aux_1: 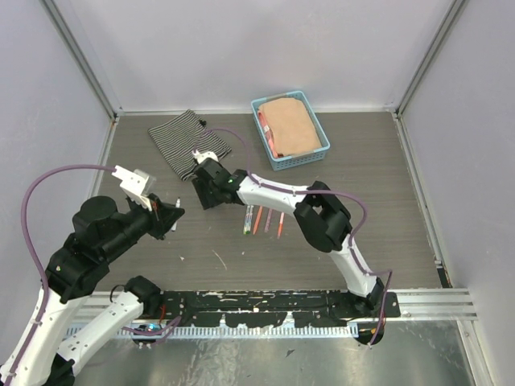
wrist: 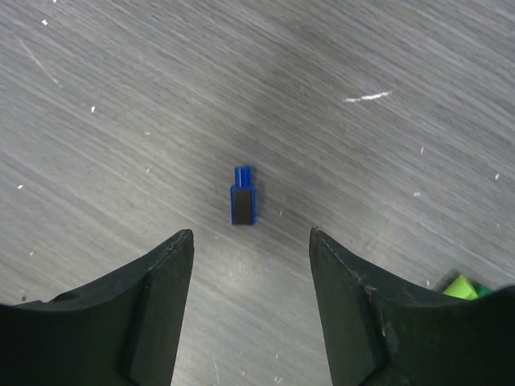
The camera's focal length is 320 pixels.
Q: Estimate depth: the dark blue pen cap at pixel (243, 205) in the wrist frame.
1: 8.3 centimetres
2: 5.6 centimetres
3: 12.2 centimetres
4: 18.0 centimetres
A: 4
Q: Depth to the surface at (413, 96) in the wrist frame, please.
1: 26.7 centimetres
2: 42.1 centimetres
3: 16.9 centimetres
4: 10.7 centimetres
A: 3
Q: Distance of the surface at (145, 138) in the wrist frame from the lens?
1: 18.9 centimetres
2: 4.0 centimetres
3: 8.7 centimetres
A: 1
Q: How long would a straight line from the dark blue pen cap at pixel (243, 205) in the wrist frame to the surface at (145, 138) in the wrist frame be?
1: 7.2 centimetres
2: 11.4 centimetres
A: 1
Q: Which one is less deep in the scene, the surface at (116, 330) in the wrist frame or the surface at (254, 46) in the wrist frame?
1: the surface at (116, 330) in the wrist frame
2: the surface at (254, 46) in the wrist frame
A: 1
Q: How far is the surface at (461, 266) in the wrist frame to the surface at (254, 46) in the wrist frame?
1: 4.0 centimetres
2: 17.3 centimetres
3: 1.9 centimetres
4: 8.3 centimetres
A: 2
